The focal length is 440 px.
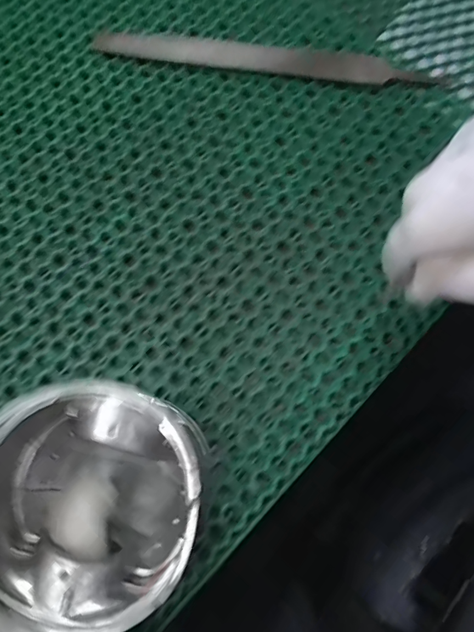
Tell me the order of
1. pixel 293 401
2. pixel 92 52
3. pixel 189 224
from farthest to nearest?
pixel 92 52, pixel 189 224, pixel 293 401

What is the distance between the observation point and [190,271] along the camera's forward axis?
0.268 metres

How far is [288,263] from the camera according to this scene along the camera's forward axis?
268 millimetres

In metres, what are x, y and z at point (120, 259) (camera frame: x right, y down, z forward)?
(-0.071, -0.035, 0.270)

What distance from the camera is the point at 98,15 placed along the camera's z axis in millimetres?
317

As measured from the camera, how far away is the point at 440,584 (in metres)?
0.258

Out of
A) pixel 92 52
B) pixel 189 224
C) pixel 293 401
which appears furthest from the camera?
pixel 92 52

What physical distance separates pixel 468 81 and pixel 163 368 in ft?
0.908

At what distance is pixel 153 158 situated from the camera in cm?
28.7

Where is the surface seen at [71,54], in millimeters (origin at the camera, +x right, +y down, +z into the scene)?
(-116, -184, 309)

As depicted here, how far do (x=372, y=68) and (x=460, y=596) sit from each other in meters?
0.323

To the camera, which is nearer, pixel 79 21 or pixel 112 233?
pixel 112 233

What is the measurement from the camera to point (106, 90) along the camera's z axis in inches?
11.83

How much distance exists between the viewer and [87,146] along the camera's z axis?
0.950 feet

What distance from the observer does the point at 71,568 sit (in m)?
0.168

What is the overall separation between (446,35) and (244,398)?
0.943 feet

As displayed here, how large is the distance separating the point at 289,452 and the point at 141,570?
9.3 centimetres

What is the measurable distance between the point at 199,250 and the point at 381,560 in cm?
25.0

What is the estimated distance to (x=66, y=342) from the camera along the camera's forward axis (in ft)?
0.851

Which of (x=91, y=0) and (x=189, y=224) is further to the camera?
(x=91, y=0)

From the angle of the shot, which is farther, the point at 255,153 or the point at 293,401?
the point at 255,153

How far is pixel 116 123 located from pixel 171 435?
8.68 inches

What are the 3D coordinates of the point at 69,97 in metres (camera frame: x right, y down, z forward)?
(-0.114, -0.149, 0.300)
